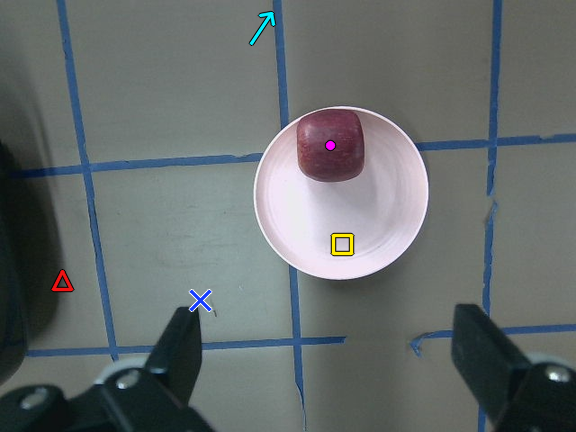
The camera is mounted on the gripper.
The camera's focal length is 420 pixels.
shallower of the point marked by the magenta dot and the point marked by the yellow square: The point marked by the magenta dot.
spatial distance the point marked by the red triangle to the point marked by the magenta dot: 15in.
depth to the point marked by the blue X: 21in.
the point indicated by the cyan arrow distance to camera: 18in.
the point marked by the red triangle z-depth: 21in.
